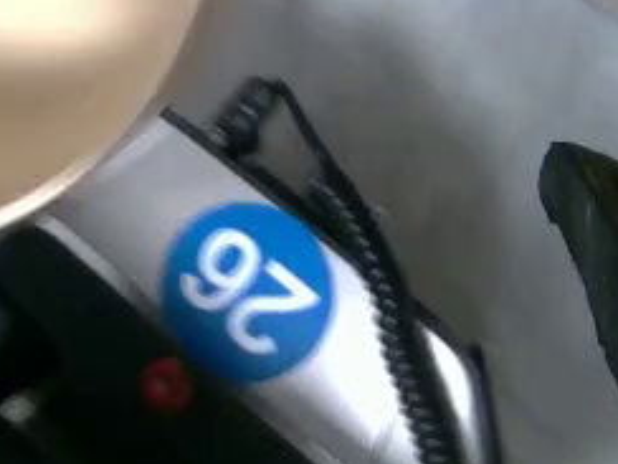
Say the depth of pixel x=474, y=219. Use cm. About 64.9 centimeters from the camera.
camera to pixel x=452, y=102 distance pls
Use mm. 645 millimeters from the camera.
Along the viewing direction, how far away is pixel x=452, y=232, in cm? I'd estimate 65.4 centimeters.
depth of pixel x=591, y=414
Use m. The camera is 0.643 meters from pixel x=591, y=414.
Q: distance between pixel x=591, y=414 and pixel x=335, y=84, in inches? Approximately 12.0 inches.
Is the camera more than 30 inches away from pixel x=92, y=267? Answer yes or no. no
